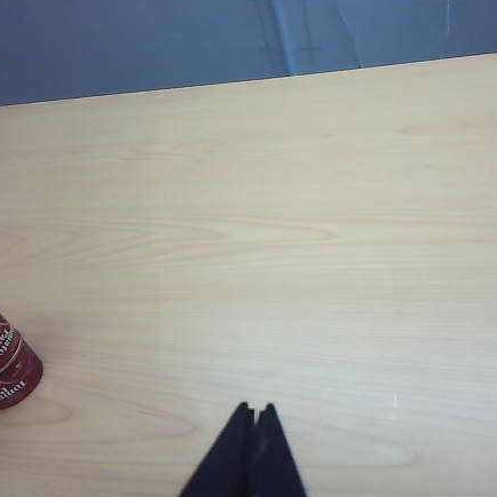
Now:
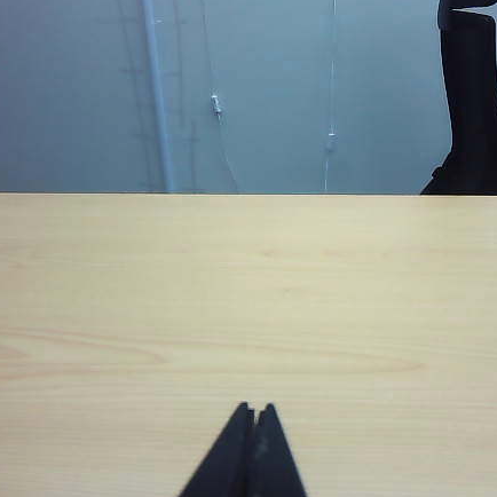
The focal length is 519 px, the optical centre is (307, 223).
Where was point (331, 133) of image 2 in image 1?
out of view
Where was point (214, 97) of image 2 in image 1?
out of view
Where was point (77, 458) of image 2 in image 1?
[289, 311]
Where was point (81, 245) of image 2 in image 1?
[242, 136]
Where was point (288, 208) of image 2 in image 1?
[419, 79]
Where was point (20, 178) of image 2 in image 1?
[151, 57]
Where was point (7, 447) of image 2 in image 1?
[238, 304]
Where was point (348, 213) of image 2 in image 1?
[482, 78]
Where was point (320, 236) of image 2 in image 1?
[455, 107]
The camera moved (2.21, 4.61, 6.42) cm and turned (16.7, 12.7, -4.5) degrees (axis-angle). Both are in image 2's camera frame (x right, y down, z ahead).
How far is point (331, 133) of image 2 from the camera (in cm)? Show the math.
Match in image 1: out of view, so can't triangulate
Estimated depth: about 199.7 cm
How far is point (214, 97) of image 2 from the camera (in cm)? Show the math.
Match in image 1: out of view, so can't triangulate
Estimated depth: about 195.3 cm
